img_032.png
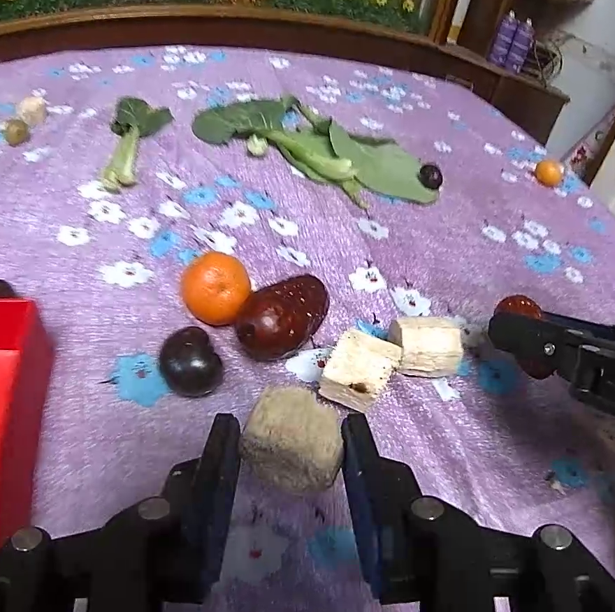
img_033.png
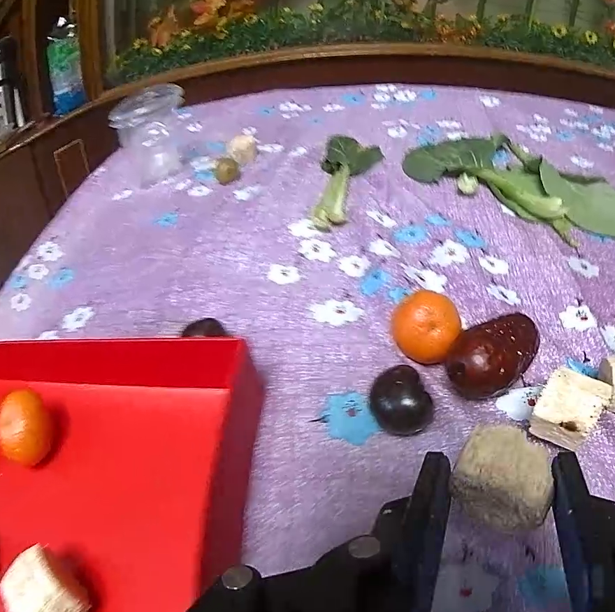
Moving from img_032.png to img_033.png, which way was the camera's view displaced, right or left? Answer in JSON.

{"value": "left"}

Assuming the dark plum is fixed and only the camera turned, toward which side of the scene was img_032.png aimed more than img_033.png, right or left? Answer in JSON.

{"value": "right"}

